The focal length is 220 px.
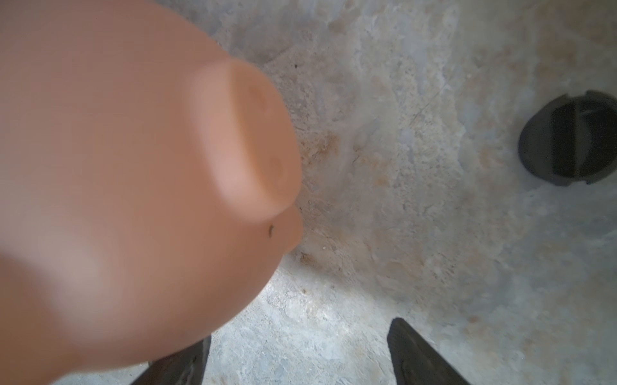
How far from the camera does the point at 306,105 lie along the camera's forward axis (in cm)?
12.5

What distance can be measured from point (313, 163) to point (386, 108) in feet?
0.156

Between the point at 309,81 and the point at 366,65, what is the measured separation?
1.23 inches

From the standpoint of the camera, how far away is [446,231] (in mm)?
114

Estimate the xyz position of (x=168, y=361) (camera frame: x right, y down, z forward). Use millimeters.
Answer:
(-42, 47, 69)

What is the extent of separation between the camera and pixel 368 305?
0.412 feet

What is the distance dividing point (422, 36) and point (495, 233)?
0.331 feet

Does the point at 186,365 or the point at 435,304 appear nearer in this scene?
the point at 186,365

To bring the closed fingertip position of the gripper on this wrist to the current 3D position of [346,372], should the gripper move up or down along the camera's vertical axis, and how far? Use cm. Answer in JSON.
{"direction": "down", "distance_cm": 4.5}

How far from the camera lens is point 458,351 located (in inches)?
4.63

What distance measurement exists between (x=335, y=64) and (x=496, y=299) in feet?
0.475

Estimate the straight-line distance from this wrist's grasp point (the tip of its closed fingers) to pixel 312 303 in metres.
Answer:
0.039

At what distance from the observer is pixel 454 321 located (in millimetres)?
117

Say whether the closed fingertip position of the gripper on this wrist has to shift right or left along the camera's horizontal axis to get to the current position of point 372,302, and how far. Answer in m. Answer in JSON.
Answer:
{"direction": "right", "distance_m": 0.042}

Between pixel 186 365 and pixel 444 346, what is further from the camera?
pixel 444 346

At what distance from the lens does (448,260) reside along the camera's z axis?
0.115 meters

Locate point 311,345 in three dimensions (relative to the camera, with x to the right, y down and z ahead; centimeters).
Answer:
(0.8, 8.2, 13.5)

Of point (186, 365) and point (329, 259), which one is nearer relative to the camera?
point (186, 365)

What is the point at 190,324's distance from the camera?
2.43 inches

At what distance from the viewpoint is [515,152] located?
4.15 inches

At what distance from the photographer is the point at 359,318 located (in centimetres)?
12.7

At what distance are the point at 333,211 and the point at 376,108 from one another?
58 millimetres

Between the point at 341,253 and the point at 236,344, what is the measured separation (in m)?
0.092

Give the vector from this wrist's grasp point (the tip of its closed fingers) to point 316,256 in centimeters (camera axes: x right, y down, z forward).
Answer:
(1.0, -2.1, 3.5)

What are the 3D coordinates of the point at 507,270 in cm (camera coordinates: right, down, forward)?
(10.7, 3.1, 11.0)
